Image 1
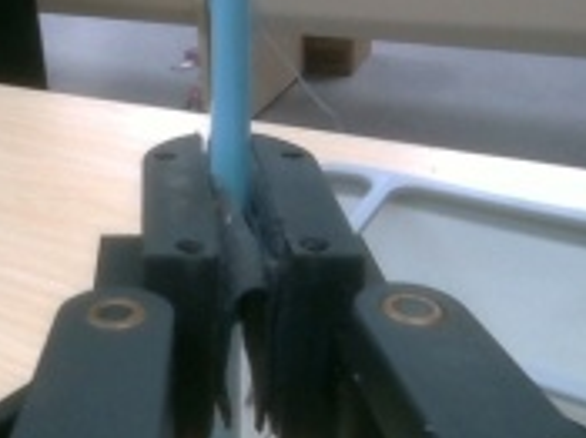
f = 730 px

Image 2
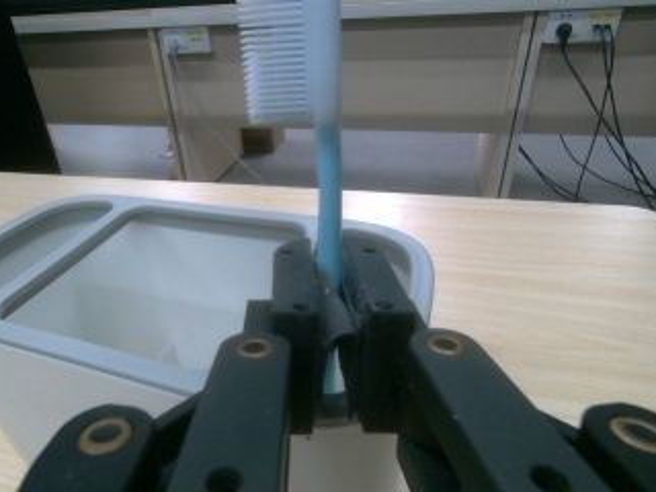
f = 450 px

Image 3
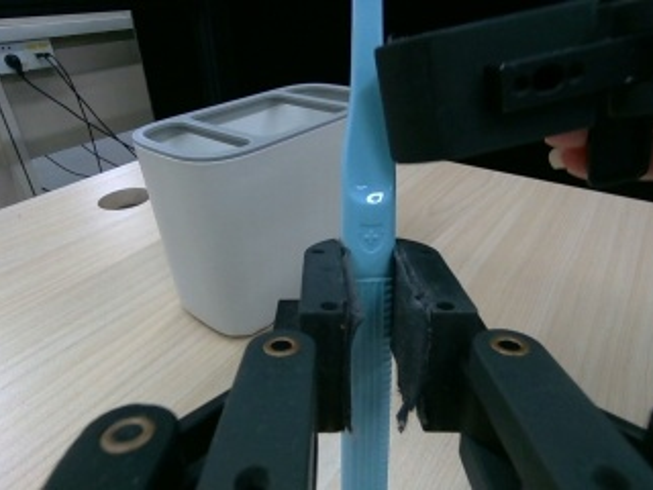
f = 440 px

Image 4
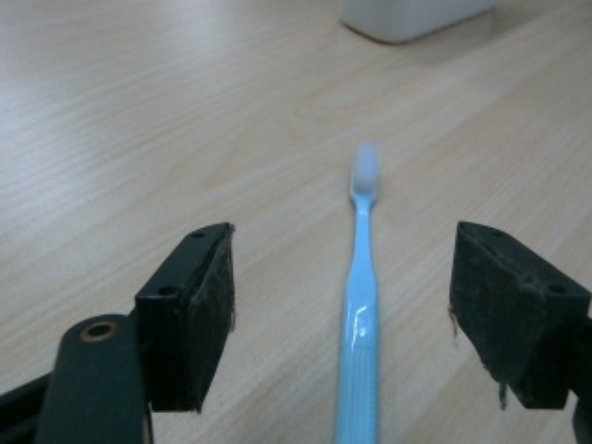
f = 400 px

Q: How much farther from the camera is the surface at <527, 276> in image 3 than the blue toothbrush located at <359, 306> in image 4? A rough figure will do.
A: 160 mm
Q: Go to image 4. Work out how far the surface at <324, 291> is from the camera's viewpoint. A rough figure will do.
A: 156 mm
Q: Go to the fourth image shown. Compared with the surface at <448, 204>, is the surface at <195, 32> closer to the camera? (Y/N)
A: N
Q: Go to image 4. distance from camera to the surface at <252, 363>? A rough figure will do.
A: 137 mm
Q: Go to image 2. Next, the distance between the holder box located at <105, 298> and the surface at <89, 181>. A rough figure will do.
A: 360 mm
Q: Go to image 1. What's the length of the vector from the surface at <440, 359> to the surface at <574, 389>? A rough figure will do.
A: 113 mm
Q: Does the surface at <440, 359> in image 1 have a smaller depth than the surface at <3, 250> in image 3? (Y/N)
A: Y
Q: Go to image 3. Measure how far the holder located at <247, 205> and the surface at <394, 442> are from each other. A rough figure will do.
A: 130 mm
